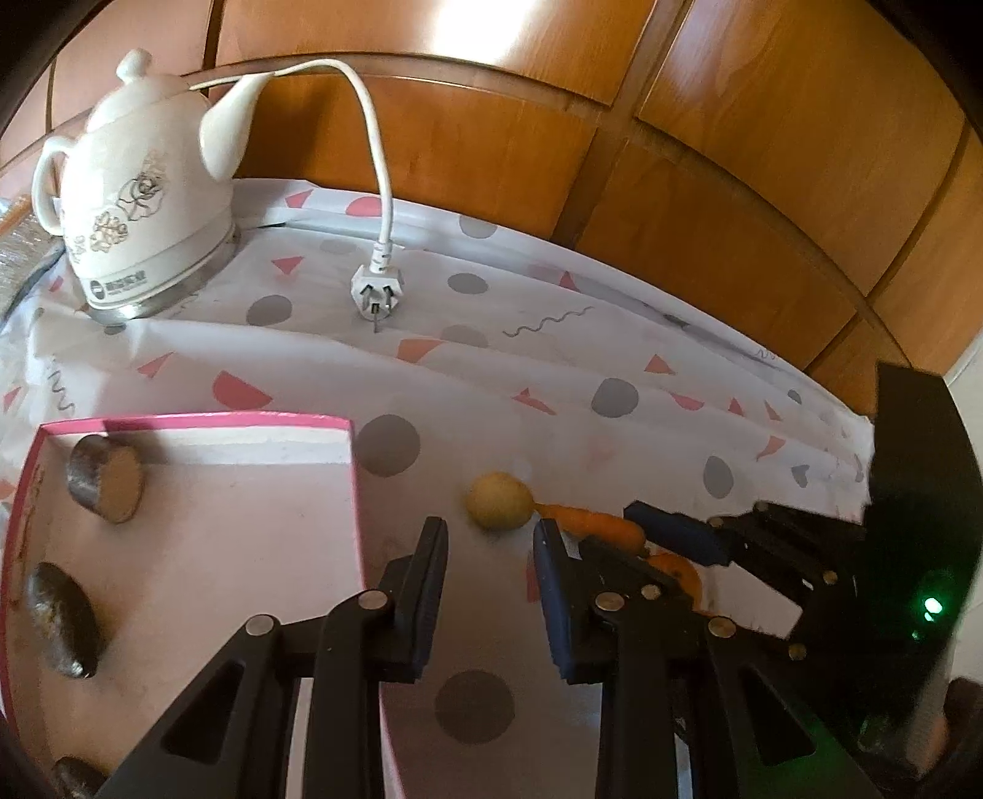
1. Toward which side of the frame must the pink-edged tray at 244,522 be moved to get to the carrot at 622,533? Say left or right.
Right.
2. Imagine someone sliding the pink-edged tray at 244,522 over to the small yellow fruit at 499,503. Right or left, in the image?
Right.
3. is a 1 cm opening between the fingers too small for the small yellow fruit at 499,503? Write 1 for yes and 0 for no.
1
